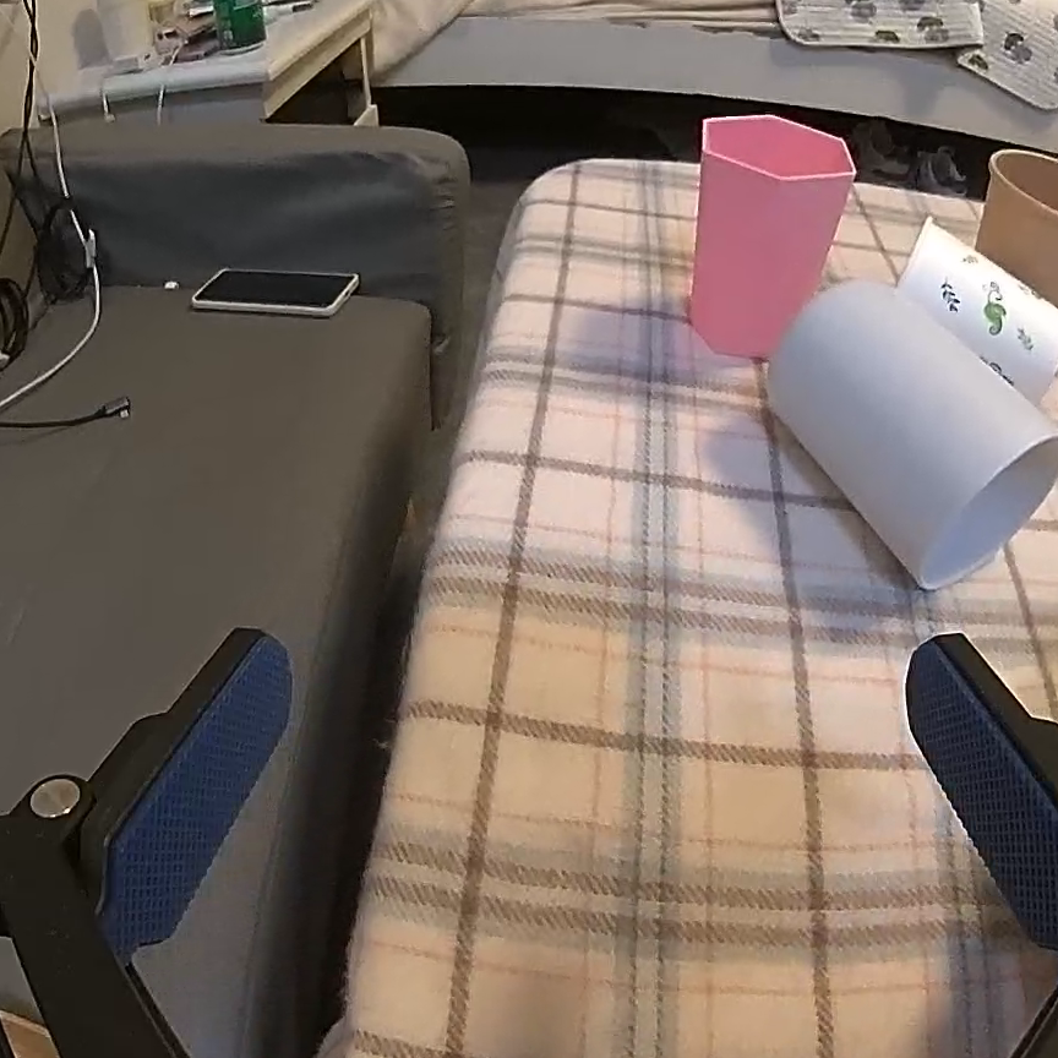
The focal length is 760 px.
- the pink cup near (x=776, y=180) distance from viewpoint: 26.7 cm.
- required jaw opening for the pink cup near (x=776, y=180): 5.6 cm.
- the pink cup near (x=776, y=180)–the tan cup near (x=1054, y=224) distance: 14.4 cm.
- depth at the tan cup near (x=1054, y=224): 29.0 cm.
